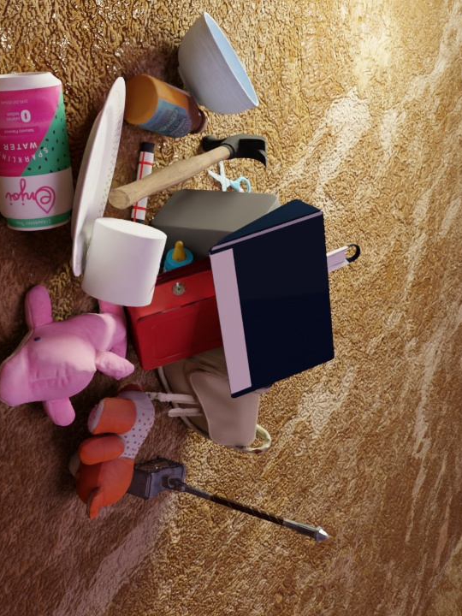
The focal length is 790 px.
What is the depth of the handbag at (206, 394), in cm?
123.4
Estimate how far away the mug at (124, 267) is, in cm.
100.7
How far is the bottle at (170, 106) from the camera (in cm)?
110.3
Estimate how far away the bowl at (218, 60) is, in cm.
114.1
